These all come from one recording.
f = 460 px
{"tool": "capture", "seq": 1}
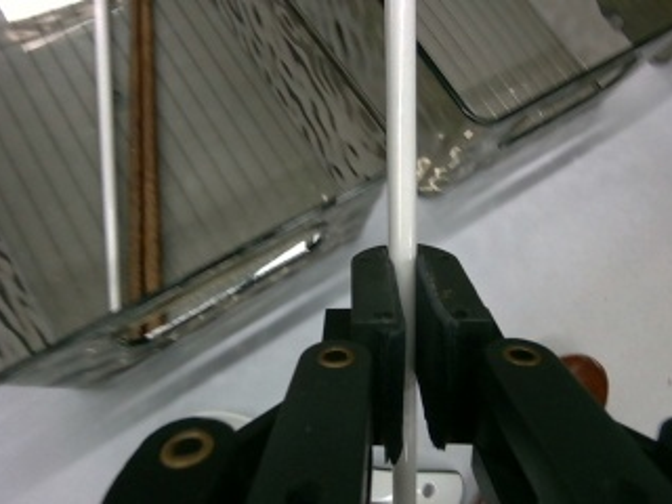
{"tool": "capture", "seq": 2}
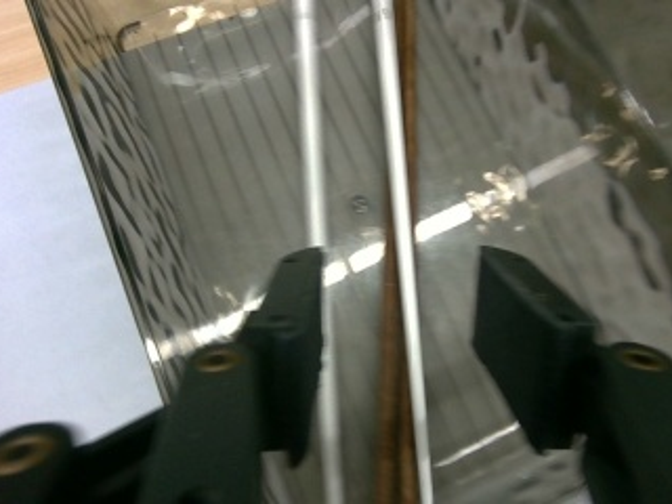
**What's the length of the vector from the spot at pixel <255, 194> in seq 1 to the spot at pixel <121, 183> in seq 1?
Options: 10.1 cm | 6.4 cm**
6.4 cm

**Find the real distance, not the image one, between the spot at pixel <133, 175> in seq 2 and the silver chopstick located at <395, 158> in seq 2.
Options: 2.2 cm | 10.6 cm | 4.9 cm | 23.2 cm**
10.6 cm

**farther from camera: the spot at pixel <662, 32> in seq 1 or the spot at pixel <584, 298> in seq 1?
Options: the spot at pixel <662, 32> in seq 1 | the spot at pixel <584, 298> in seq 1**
the spot at pixel <584, 298> in seq 1

